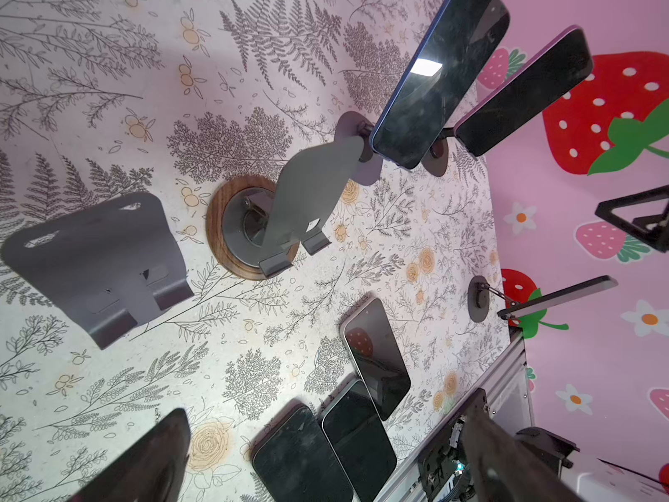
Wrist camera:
how do i move the hand so it points straight at the bare grey phone stand at (101, 258), left/right and up/down left: 4.2 inches; up: 1.2 inches
How far forward until the jaws are level with the bare grey phone stand at (101, 258)? 2.4 inches
